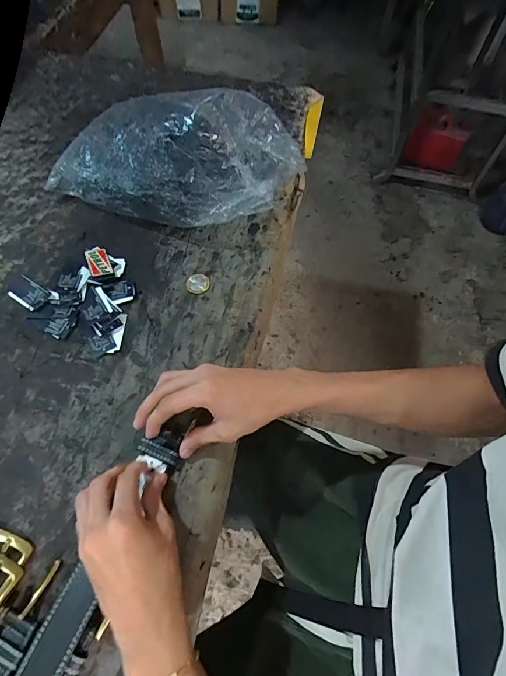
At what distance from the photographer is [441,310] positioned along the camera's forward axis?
1.448 m

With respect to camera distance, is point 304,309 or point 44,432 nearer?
point 44,432

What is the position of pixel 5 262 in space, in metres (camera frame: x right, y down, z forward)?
(-0.321, -0.098, 0.489)

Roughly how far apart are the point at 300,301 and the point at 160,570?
3.836 feet

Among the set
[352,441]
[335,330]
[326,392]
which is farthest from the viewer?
[335,330]

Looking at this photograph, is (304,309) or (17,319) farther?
(304,309)

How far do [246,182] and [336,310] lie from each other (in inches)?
38.09

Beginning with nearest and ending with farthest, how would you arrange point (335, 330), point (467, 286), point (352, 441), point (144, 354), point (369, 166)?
point (144, 354) → point (352, 441) → point (335, 330) → point (467, 286) → point (369, 166)

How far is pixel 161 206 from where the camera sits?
0.467 m

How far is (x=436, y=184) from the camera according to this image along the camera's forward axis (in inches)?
64.41

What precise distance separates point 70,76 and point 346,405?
72.5 centimetres

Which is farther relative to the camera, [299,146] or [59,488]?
[299,146]

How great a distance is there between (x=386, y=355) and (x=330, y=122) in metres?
1.184

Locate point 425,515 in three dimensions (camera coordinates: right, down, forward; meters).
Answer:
(0.163, 0.167, 0.355)

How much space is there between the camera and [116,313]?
453 mm

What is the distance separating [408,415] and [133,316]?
329mm

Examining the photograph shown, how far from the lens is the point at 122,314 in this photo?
454 mm

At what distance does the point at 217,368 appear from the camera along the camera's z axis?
0.362 meters

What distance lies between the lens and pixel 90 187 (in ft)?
1.665

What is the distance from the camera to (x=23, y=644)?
30.7 cm

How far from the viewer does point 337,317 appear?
1.368 metres

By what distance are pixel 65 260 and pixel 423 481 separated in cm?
50.5

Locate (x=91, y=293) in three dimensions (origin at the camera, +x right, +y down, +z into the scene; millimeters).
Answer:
(-198, -54, 463)
